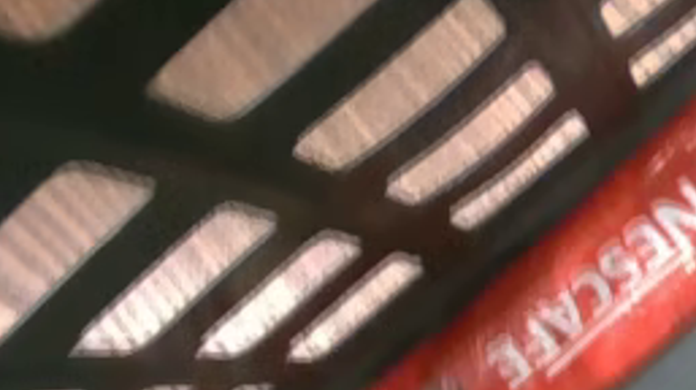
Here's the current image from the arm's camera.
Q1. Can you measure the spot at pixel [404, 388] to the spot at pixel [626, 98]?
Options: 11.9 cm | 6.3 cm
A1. 6.3 cm

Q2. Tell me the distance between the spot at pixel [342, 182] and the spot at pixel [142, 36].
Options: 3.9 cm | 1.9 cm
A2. 3.9 cm

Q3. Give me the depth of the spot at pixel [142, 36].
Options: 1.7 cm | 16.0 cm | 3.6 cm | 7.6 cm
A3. 7.6 cm

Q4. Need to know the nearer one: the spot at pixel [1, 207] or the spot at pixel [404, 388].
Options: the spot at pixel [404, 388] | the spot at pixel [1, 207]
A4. the spot at pixel [1, 207]

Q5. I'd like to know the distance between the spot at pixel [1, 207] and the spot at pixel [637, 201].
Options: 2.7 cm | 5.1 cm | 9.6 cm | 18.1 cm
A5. 9.6 cm

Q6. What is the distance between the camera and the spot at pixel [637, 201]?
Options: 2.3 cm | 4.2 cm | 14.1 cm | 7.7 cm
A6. 14.1 cm

